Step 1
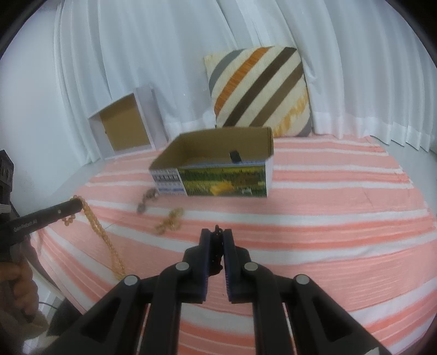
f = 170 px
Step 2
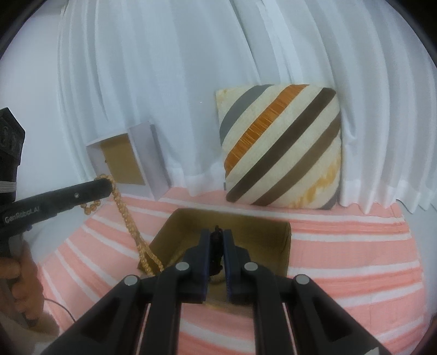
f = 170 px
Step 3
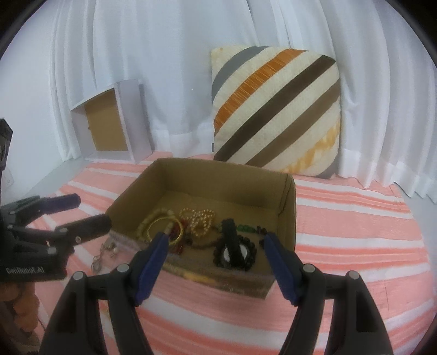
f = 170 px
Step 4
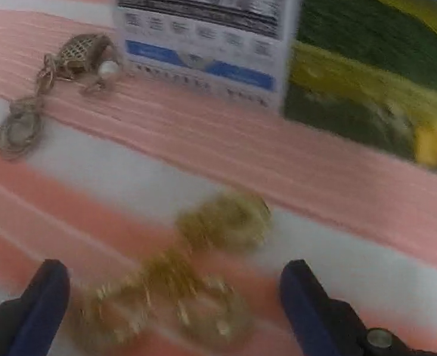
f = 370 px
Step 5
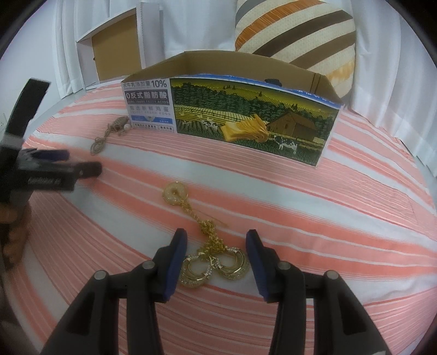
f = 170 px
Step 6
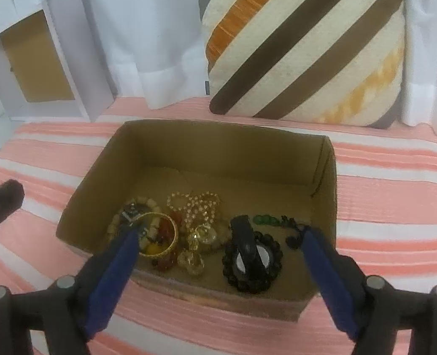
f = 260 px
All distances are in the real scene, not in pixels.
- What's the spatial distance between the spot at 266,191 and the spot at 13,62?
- 909 millimetres
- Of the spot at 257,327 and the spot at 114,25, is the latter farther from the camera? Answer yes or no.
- Yes
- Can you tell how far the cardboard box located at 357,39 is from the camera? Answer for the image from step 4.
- 119 millimetres
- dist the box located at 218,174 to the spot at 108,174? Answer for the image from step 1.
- 589 millimetres
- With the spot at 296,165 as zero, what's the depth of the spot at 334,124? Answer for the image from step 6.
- 110 millimetres
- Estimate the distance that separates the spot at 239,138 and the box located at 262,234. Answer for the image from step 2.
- 274 millimetres
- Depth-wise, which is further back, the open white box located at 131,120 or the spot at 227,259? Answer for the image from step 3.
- The open white box located at 131,120
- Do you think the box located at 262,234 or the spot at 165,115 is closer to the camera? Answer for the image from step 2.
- The box located at 262,234
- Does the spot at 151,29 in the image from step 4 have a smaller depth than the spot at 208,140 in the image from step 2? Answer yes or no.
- Yes
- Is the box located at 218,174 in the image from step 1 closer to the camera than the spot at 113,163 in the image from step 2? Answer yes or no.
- Yes
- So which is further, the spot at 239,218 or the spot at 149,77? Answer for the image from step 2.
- The spot at 149,77
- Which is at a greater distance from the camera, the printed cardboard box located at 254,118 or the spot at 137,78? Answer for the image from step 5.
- The spot at 137,78
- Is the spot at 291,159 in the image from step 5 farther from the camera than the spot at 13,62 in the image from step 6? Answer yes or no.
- No
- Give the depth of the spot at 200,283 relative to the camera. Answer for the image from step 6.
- 280 millimetres
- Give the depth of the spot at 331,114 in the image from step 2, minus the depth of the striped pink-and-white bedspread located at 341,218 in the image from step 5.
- 223 millimetres
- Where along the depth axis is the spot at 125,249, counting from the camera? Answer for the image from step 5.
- 114 millimetres
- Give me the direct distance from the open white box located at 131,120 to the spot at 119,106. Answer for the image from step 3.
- 73 millimetres
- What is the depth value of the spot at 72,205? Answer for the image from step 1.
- 155 millimetres
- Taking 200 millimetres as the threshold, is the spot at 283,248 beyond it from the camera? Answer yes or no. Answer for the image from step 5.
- No
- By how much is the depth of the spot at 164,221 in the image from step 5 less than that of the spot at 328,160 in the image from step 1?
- 272 millimetres
